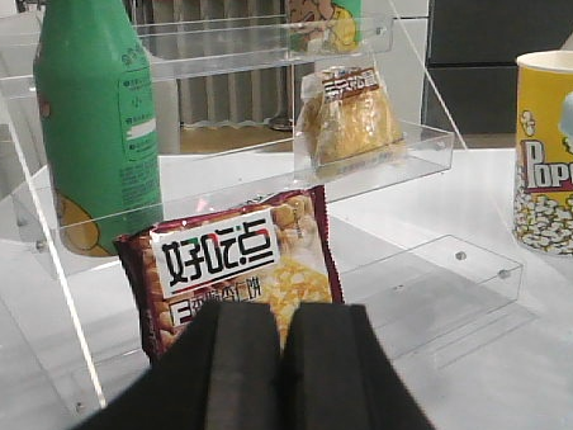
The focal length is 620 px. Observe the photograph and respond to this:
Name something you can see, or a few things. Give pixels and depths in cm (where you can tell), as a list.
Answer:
- green bottle (100,105): 34.8 cm
- bread (346,116): 47.6 cm
- popcorn cup (569,145)
- maroon-edged cracker packet (238,265): 37.3 cm

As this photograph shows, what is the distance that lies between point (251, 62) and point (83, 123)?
0.179 metres

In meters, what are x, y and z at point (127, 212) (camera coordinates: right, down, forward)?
(-0.095, -0.002, 0.372)

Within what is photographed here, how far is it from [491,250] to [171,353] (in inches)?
22.09

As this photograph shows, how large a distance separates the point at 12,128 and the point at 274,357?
0.316 metres

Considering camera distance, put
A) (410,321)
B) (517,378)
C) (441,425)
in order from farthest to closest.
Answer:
(410,321), (517,378), (441,425)

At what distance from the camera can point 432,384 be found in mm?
422

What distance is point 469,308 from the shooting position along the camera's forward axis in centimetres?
51.2

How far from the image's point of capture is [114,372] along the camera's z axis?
1.453 ft

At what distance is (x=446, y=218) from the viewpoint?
2.261 ft

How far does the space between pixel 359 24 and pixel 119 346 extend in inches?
13.05

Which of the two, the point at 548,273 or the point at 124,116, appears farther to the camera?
the point at 548,273

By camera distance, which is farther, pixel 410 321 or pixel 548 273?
pixel 548 273

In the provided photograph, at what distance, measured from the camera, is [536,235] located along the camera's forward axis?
23.61 inches

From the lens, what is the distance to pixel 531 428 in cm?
38.2

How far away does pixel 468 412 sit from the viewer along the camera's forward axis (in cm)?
39.6

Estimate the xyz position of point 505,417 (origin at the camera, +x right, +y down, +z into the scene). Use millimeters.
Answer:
(136, 126, 391)

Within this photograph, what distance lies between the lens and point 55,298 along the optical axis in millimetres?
541
